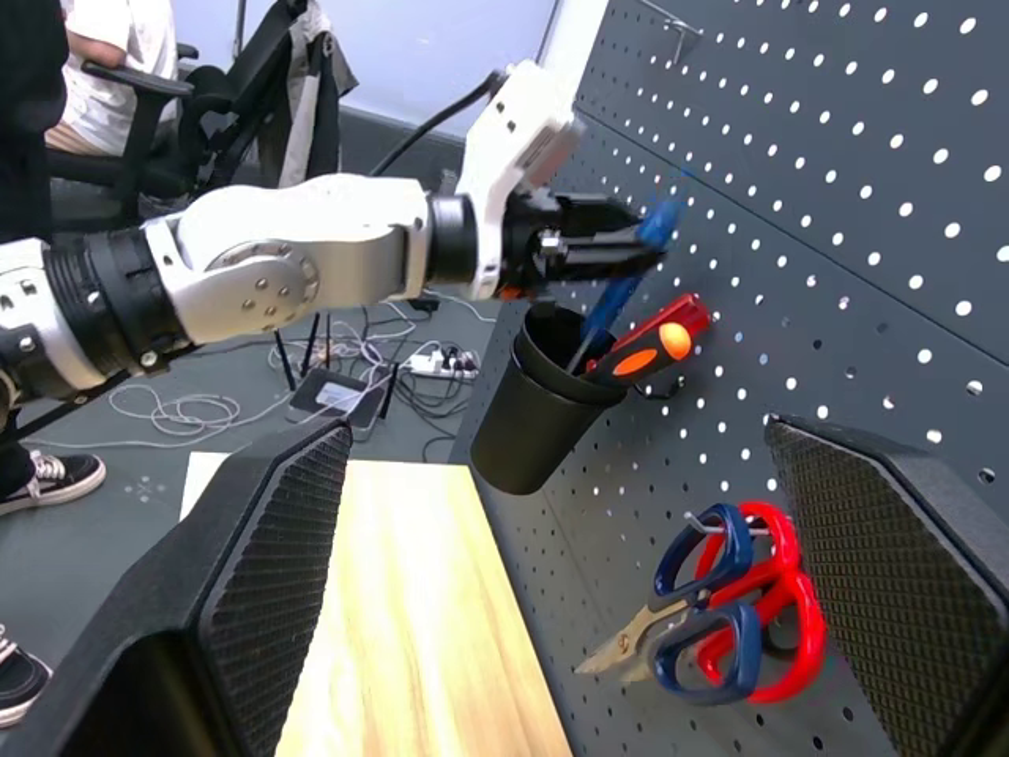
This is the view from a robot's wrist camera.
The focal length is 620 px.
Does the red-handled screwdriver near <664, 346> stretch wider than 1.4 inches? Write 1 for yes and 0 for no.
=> 0
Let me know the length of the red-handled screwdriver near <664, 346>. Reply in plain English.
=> The overall length of the red-handled screwdriver near <664, 346> works out to 2.3 inches.
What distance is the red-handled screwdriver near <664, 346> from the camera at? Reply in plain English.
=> The red-handled screwdriver near <664, 346> is at a depth of 13.1 inches.
